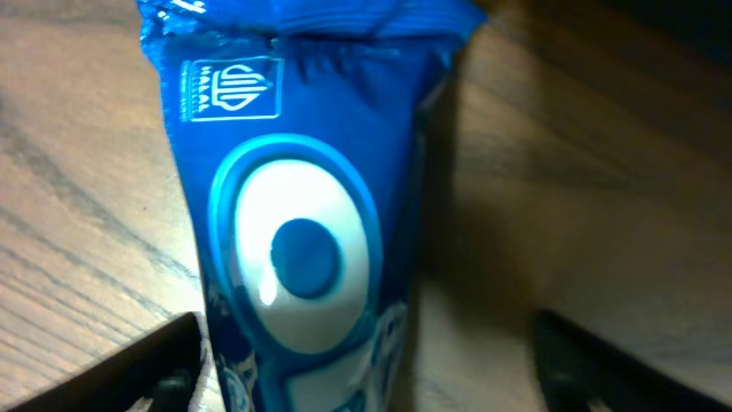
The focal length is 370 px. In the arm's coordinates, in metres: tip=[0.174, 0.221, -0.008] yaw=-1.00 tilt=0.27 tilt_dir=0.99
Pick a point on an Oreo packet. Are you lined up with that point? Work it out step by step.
Oreo packet: pixel (301, 78)
Spot straight below the gripper: (364, 328)
Gap right in the image: about -0.006 m
Gap up in the image: about 0.060 m
Image right, in the arm's axes = (cos(yaw), sin(yaw)) = (cos(-1.00), sin(-1.00)) = (0.540, -0.841)
Image up, in the arm's axes = (-sin(yaw), cos(yaw)) = (0.841, 0.540)
Move = gap right * image right + gap up * image up = -0.006 * (0.540, -0.841) + 0.060 * (0.841, 0.540) = (0.047, 0.037) m
New position = tip + move = (0.174, 0.221) + (0.047, 0.037) = (0.221, 0.258) m
Distance to move = sqrt(0.047^2 + 0.037^2) = 0.060 m
Lined up (within 0.02 m)? 0.060 >= 0.02, so no
